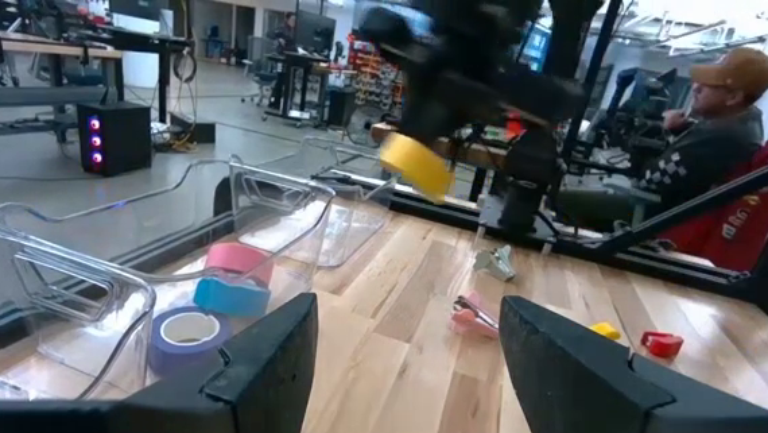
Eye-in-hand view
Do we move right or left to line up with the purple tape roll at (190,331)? left
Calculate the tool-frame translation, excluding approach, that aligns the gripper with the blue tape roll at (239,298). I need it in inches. 4.8 to the left; 4.4 down
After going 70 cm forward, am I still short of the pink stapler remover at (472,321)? No.
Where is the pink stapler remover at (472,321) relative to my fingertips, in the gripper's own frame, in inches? 3.7 to the right; 6.9 down; 12.2 forward
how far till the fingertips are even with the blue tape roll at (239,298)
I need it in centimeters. 23.2
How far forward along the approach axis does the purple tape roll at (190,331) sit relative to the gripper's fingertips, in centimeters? 19.5
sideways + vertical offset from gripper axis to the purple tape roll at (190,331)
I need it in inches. 5.9 to the left; 4.7 down
